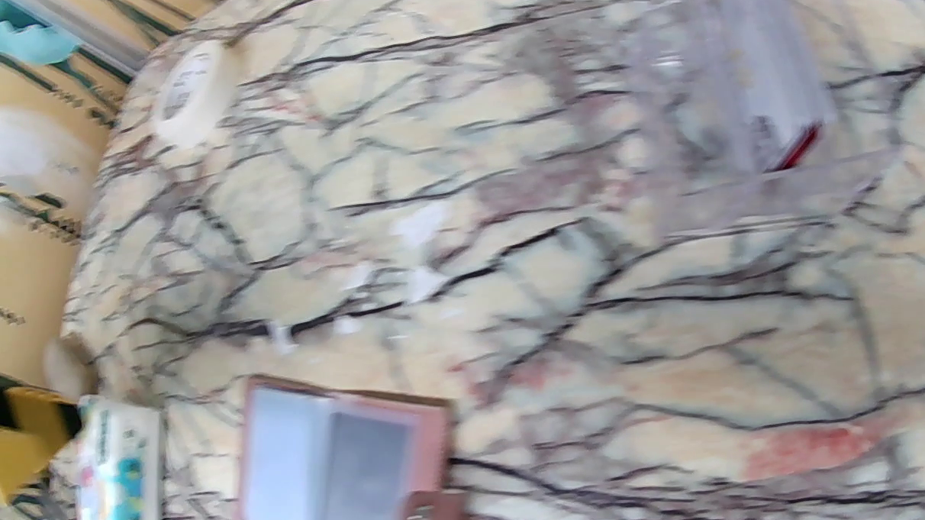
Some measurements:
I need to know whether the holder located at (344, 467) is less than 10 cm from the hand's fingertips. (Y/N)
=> N
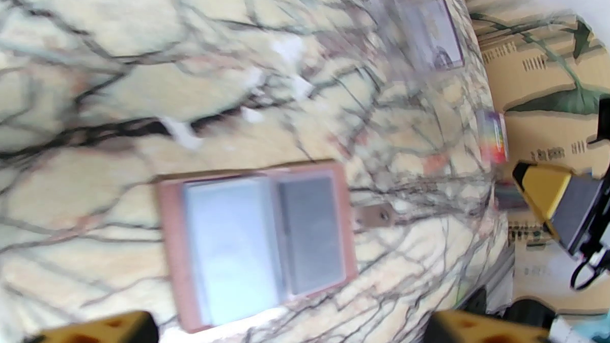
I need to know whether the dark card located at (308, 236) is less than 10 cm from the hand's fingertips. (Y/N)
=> N
